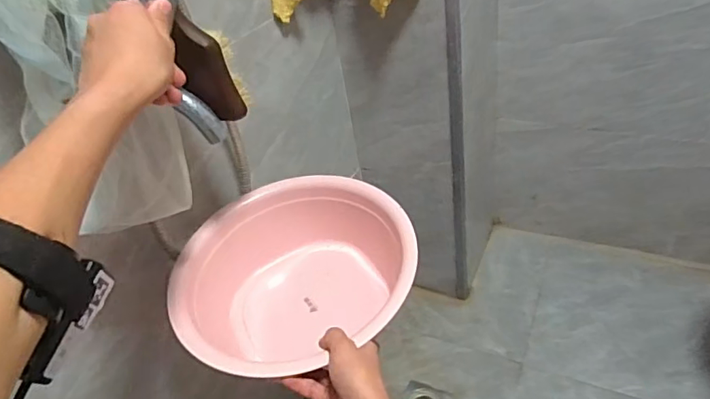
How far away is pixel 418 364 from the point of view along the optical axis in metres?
1.061

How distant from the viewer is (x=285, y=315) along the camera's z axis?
65.3cm

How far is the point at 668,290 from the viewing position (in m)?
1.096

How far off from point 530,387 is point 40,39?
38.76 inches

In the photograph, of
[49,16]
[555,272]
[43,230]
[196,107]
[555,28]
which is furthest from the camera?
[555,272]

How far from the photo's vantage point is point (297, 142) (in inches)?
34.25

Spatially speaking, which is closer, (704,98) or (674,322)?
(704,98)

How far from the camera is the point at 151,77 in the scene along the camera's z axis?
1.162ft

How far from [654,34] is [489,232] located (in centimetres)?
62.3

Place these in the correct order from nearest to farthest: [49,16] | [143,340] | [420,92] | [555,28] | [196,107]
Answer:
[49,16], [196,107], [143,340], [420,92], [555,28]

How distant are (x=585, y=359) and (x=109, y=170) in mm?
967

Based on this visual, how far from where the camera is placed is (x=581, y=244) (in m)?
1.227

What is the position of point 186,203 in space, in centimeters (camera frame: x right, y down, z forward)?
(-17.4, 0.2, 53.7)

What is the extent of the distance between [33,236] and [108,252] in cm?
36.3

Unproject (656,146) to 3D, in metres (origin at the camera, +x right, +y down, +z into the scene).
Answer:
(0.676, -0.119, 1.054)

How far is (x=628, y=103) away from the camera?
3.369 feet

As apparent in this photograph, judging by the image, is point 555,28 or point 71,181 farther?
point 555,28

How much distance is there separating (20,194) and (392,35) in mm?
709

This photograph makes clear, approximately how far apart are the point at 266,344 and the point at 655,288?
93.3cm

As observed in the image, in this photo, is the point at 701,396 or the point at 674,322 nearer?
the point at 701,396

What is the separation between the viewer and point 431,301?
1.204m

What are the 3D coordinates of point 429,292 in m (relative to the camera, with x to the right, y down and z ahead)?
(0.186, 0.224, 1.222)

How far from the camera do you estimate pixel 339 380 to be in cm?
45.2
